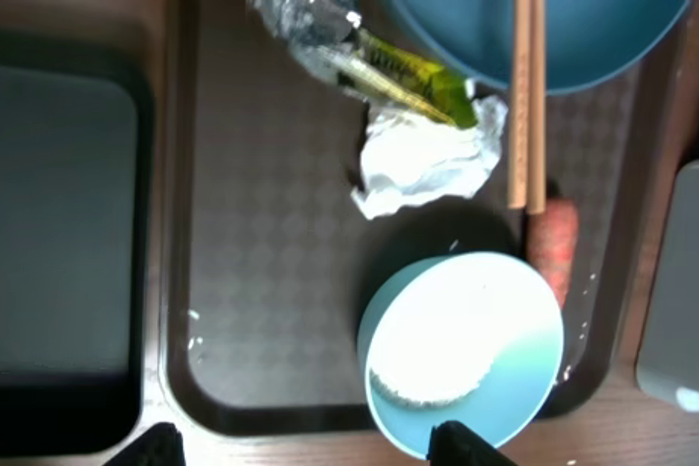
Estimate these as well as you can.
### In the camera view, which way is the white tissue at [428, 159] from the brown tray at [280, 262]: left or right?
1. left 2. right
2.

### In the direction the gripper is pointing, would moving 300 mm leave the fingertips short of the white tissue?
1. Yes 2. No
2.

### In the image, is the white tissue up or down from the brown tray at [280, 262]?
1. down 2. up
2.

